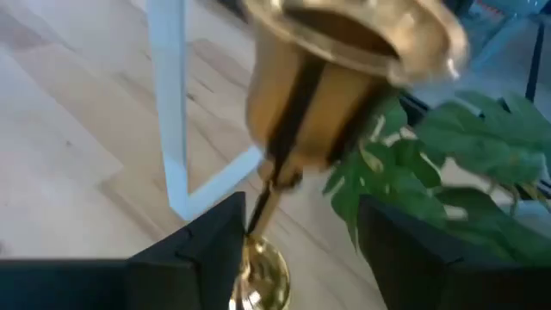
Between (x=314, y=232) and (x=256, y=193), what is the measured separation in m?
0.049

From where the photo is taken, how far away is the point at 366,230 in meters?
0.092

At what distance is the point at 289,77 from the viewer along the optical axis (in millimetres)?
68

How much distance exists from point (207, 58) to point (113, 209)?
16.7 cm

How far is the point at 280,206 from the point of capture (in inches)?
7.90

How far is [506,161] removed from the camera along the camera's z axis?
5.18 inches

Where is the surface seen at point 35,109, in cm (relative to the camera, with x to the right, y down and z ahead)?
(-17.1, -3.4, 19.8)

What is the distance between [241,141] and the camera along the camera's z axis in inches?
8.89

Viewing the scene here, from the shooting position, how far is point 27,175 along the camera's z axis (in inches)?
6.73

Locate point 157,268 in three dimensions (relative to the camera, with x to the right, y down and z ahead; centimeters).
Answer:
(-1.9, 1.8, 4.4)

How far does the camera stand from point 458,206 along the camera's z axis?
0.127m

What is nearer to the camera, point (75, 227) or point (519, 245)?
point (519, 245)

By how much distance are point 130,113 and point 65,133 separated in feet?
0.144

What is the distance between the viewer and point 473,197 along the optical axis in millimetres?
126

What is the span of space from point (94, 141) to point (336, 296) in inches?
7.58

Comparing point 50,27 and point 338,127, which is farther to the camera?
point 50,27

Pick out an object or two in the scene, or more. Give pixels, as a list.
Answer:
- cup [344, 78]

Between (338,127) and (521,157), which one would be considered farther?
(521,157)
